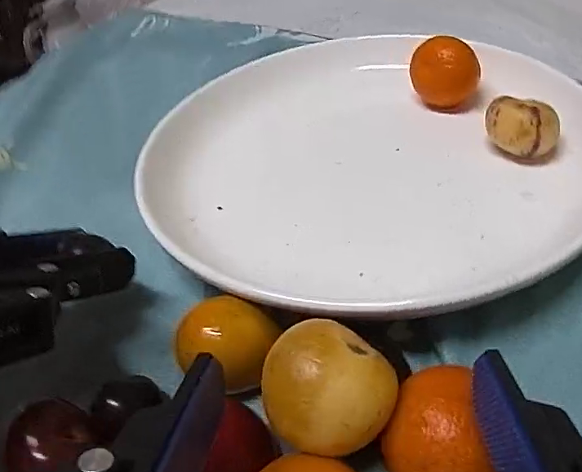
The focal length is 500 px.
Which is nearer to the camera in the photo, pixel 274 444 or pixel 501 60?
pixel 274 444

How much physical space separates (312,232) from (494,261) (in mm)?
86

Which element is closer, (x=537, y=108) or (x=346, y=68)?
(x=537, y=108)

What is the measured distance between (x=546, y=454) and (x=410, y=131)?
25.0 cm

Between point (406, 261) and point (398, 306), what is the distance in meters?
0.058

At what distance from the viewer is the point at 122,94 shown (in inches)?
17.01

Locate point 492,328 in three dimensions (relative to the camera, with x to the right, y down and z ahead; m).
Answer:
(0.079, 0.037, 0.184)

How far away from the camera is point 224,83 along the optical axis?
0.330 metres

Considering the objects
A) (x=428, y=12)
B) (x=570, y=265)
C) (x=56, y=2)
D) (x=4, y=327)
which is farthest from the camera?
(x=56, y=2)

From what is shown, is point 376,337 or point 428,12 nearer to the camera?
point 376,337

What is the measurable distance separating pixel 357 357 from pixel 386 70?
0.264 meters

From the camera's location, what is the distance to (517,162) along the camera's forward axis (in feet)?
0.835

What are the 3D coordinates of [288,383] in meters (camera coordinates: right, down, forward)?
(-0.001, 0.040, 0.132)

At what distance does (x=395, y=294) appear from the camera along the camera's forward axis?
0.201 m

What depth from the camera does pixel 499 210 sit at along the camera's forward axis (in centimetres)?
22.9

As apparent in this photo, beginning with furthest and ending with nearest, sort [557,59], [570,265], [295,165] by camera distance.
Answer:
1. [557,59]
2. [295,165]
3. [570,265]

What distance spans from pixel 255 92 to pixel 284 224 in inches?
5.13

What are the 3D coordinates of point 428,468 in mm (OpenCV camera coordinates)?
(36, 64, 123)

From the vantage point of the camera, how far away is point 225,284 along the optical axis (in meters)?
0.184

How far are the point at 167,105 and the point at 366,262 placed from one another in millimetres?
249

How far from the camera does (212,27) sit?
54.0cm

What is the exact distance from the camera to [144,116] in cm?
38.9

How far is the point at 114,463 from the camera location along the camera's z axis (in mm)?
75
